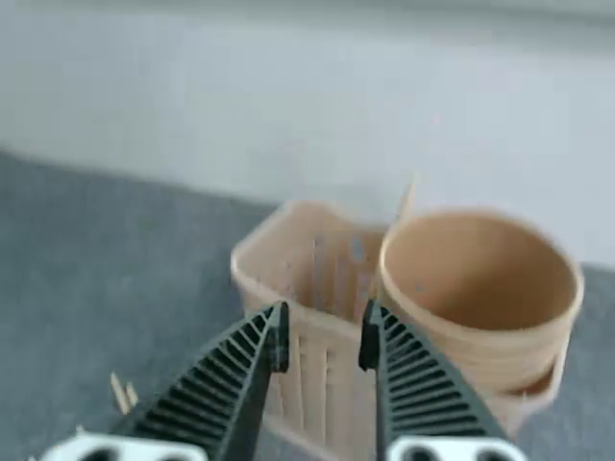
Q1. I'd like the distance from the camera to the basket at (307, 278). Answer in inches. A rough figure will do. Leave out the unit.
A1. 11

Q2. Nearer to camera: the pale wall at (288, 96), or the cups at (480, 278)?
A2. cups

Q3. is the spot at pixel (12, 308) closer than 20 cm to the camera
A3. no

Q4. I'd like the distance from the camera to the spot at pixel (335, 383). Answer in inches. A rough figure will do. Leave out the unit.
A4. 8

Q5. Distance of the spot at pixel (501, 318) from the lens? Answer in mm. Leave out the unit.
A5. 209

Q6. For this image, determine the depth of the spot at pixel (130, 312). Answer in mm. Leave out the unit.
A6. 383

